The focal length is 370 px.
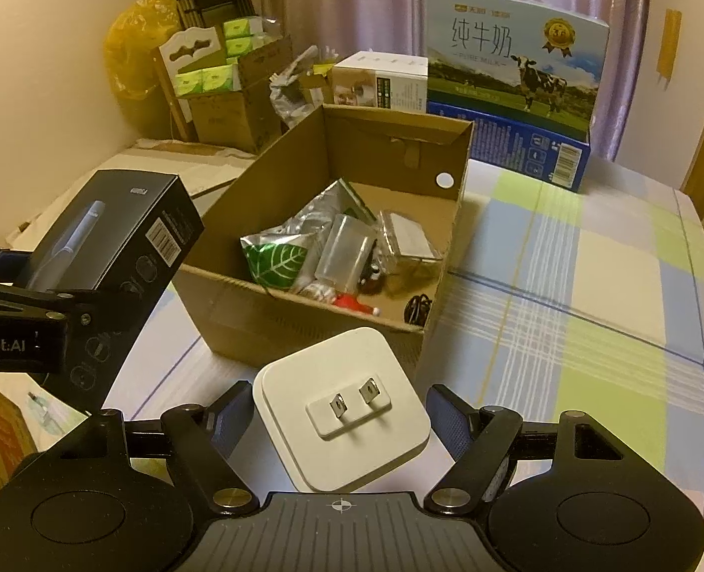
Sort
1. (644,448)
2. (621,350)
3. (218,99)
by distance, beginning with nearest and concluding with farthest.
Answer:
(644,448) → (621,350) → (218,99)

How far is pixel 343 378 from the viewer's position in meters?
0.128

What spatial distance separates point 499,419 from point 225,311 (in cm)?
24.2

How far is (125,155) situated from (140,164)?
215 mm

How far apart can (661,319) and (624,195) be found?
0.286 metres

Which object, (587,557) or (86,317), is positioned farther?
(86,317)

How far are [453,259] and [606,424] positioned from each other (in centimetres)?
26.1

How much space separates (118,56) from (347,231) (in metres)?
1.462

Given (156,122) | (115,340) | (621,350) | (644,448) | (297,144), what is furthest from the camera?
(156,122)

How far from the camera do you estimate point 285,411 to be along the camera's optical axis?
4.67 inches

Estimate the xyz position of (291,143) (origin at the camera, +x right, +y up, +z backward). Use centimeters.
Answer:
(-7.3, 17.5, -43.1)

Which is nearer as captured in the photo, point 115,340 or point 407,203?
point 115,340

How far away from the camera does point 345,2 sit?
134.9cm

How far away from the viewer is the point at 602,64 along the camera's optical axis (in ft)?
1.207

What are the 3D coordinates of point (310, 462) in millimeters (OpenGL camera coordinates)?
(-13, -57, -111)

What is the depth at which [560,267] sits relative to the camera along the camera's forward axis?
424 millimetres

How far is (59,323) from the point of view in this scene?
0.090 m

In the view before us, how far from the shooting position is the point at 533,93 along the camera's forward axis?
0.462 metres

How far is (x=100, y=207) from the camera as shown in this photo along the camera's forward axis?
16.6 cm

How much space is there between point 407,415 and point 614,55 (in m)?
1.550

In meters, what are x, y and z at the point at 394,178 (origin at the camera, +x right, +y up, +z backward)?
(0.062, 0.155, -0.522)

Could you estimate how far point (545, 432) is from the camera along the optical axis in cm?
8.5
